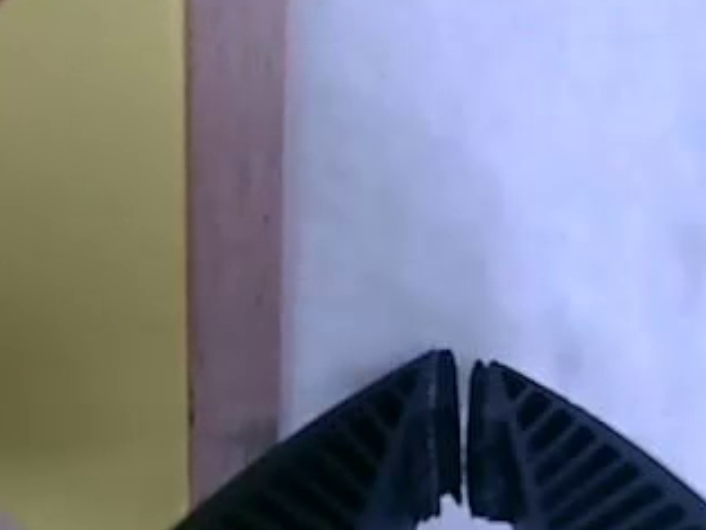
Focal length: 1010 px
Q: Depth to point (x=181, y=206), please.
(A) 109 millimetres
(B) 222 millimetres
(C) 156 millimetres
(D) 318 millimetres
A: A
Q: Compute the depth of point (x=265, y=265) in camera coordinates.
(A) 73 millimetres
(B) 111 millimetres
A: B
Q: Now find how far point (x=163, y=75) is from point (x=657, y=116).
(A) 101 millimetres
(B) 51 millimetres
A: B
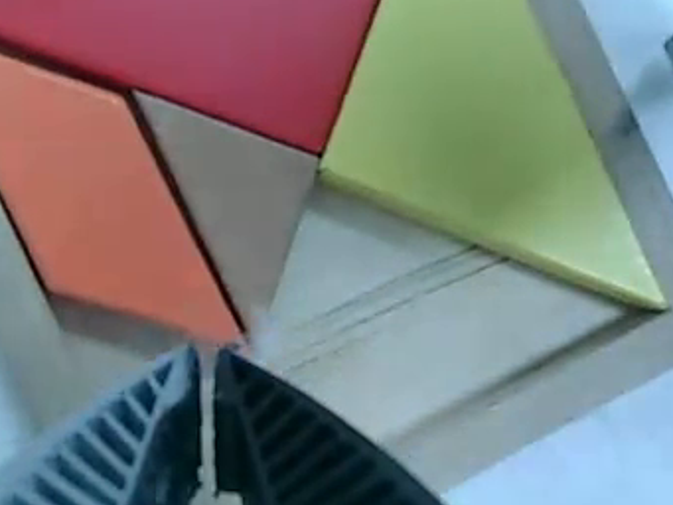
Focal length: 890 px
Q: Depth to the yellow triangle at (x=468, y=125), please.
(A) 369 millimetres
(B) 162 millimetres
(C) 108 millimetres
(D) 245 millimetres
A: B
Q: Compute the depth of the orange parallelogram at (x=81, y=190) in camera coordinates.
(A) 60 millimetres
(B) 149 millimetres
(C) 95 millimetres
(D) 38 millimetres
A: B
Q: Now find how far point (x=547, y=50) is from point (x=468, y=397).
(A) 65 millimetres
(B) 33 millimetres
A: A
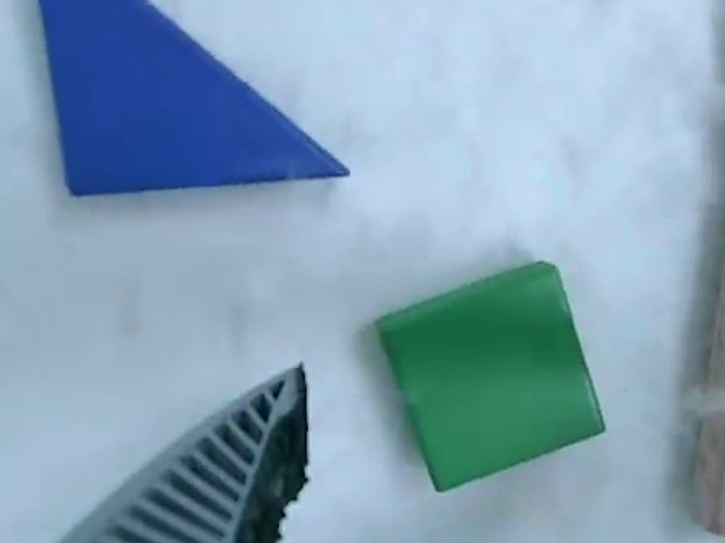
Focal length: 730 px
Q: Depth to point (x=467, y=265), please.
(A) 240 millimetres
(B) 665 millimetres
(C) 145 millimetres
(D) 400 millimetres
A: C
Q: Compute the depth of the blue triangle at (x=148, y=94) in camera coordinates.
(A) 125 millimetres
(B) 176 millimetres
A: A
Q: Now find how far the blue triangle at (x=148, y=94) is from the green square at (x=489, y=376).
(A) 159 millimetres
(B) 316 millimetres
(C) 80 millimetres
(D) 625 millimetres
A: C
